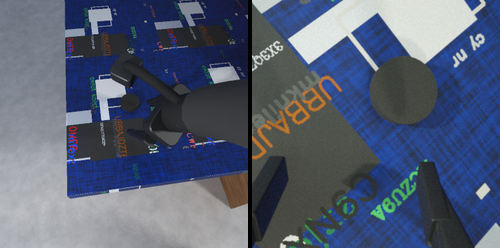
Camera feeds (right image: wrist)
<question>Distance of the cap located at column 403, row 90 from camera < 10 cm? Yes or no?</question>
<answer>no</answer>
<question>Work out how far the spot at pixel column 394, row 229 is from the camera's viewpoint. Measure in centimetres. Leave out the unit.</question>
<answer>18.0</answer>
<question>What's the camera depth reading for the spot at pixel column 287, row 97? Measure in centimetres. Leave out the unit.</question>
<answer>16.5</answer>
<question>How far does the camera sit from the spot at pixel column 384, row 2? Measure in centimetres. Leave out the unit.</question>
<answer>18.2</answer>
